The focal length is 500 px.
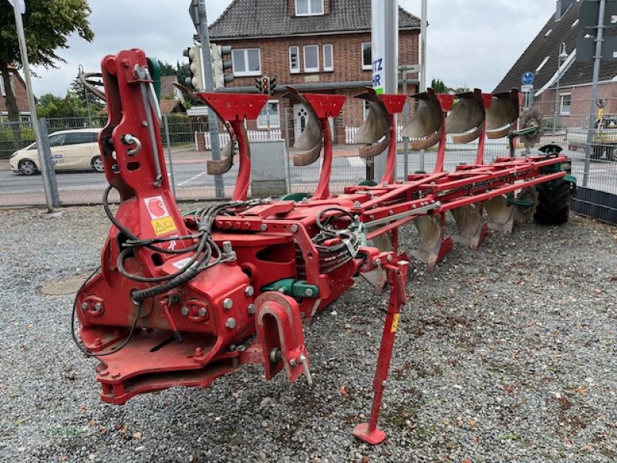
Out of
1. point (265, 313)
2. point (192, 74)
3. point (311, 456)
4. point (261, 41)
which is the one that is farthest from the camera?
point (261, 41)

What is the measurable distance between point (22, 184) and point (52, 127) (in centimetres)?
177

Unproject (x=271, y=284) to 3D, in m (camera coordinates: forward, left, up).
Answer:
(2.68, 0.20, -0.28)

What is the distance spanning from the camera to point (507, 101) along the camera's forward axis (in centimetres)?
699

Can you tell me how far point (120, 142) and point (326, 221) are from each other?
137 centimetres

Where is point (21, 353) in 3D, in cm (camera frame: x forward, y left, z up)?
(381, 219, -93)

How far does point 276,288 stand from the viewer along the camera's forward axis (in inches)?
104

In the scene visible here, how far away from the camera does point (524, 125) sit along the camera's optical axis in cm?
753

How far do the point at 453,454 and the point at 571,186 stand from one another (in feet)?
17.8

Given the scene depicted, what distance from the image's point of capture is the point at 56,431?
2844 millimetres

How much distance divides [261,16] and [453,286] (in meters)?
25.0

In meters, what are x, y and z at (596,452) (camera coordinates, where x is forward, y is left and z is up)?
(2.56, -1.48, -1.13)

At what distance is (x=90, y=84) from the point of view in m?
2.51

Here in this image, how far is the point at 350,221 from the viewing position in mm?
3439

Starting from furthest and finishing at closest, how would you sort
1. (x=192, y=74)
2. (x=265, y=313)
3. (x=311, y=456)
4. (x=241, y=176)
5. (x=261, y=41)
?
(x=261, y=41) → (x=192, y=74) → (x=241, y=176) → (x=311, y=456) → (x=265, y=313)

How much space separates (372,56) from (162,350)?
19.1 feet

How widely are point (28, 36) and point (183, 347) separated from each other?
856 inches

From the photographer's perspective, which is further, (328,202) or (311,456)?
(328,202)

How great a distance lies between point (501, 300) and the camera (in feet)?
14.7

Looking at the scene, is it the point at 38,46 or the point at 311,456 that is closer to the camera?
the point at 311,456

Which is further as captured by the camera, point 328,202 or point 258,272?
point 328,202

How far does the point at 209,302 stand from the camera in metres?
2.26

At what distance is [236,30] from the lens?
1020 inches
